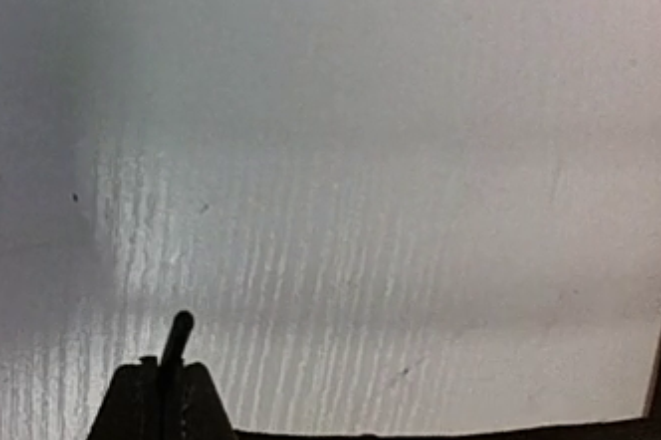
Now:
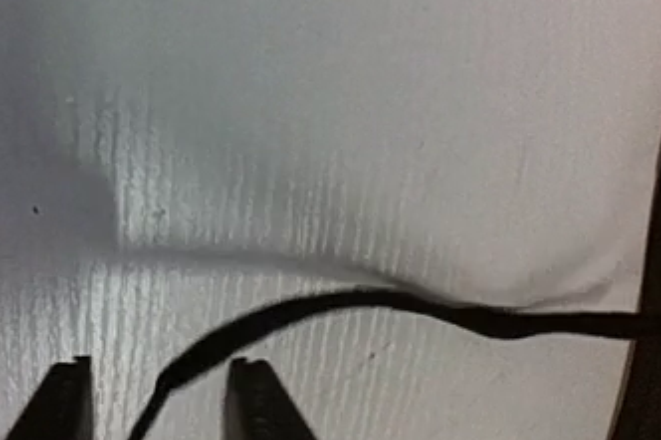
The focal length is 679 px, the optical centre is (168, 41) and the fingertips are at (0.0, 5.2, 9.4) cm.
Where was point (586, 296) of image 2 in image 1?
[613, 315]
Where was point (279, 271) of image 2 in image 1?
[318, 279]
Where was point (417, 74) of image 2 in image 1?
[457, 82]
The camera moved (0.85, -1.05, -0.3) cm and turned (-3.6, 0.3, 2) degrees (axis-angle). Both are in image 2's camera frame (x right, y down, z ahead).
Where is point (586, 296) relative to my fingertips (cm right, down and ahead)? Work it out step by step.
Same point in image 1: (613, 315)
Lens distortion: too large to triangulate
Estimated depth ~ 18.6 cm
Right of the camera ~ 13.9 cm
Down from the camera ~ 8.5 cm
From the fingertips = (right, down, depth) - fingertips = (13.9, 8.5, 18.6) - (0.0, 5.2, 9.4) = (13.9, 3.3, 9.2) cm
If I closed now, would that point be between the fingertips? no
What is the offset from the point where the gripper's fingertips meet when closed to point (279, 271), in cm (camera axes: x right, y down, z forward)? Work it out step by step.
Same point in image 1: (318, 279)
Lens distortion: large, but it has little effect on this depth
Corrected for the turn = (318, 279) rotated by (3.6, -0.3, -2) degrees = (319, 227)
Shift in y = 227 - 271 = -44 px
Pixels from centre = 227 - 41 = 186 px
Depth = (focal length * move down - pixels from centre * move ahead) / shift = (679 * (-1.05) - 186 * (-0.3)) / (-44) = (-712.95 - (-55.8)) / (-44) = -657.15 / (-44) = 14.9 cm
Right of the camera ~ 2.6 cm
Down from the camera ~ 5.3 cm
From the fingertips = (right, down, depth) - fingertips = (2.6, 5.3, 14.9) - (0.0, 5.2, 9.4) = (2.6, 0.1, 5.5) cm
If I closed now, would that point be between the fingertips? no
